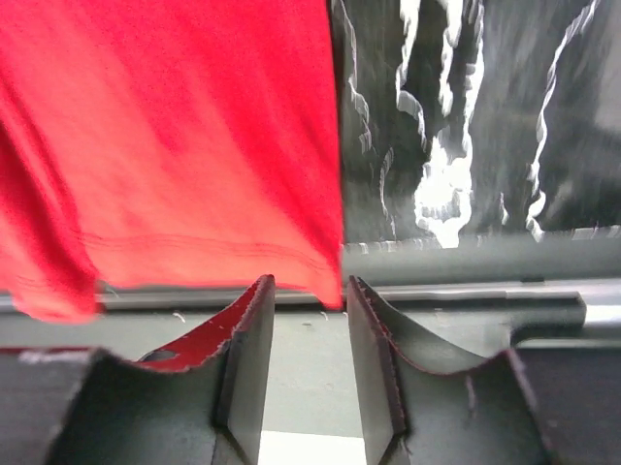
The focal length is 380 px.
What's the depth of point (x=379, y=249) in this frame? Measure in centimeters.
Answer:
18.9 centimeters
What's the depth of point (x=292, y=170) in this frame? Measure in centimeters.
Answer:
17.3 centimeters
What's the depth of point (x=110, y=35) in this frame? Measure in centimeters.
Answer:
15.5 centimeters
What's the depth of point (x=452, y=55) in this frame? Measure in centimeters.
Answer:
13.8 centimeters
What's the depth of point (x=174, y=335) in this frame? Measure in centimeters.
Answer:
25.6 centimeters
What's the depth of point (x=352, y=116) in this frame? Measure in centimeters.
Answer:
15.7 centimeters
